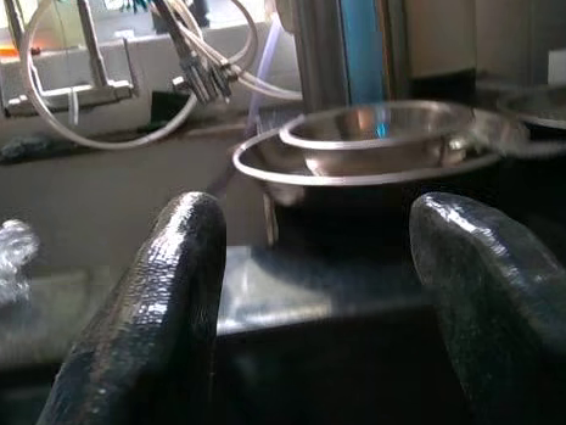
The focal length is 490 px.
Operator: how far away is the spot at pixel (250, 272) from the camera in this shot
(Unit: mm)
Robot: About 253 mm.
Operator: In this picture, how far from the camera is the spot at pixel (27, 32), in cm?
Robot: About 62.2 cm.
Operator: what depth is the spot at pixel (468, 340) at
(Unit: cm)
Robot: About 8.0 cm.
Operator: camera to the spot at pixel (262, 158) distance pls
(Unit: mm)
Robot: About 364 mm.
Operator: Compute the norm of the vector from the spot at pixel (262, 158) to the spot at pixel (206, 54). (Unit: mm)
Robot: About 289 mm.
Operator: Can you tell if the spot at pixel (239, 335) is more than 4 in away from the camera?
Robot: Yes.
